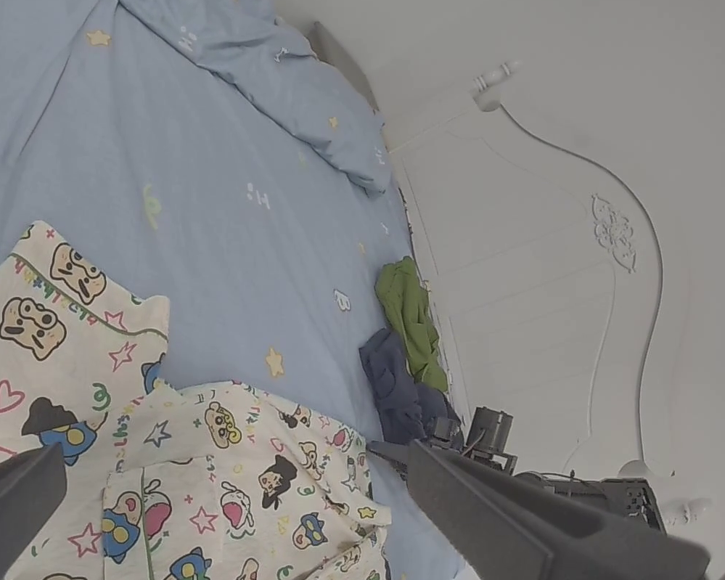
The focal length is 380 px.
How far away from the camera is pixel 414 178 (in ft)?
4.453

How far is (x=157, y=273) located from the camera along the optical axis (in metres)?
0.317

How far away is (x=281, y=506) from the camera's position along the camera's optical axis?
0.369 metres

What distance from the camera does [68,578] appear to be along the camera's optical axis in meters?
0.157

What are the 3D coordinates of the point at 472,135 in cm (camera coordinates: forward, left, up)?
(128.2, -40.2, 52.0)

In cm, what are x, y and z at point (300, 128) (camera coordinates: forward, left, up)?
(71.1, 11.2, 32.3)

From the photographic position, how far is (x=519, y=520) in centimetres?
6.7

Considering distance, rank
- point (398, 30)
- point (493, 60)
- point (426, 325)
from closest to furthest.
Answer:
point (426, 325), point (493, 60), point (398, 30)

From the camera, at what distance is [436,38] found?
1.558 meters

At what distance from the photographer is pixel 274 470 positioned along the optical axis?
1.224ft

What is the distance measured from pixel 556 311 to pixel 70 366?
106.7 cm

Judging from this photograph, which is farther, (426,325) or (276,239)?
(426,325)

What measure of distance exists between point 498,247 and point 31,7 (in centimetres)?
117.3

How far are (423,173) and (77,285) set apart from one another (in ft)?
4.137

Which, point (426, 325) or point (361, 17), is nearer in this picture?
point (426, 325)

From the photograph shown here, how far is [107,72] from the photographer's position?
32.0 cm

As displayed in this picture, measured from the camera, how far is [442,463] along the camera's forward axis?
0.300 ft

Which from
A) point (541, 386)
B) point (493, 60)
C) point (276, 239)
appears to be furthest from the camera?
point (493, 60)

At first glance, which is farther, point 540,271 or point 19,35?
point 540,271

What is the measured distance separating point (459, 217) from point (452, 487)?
1.197 m

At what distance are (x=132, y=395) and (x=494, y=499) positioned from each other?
0.822ft

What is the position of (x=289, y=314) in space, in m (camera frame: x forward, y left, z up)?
(0.495, 0.095, -0.033)

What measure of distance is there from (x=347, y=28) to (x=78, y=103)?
1.609 metres
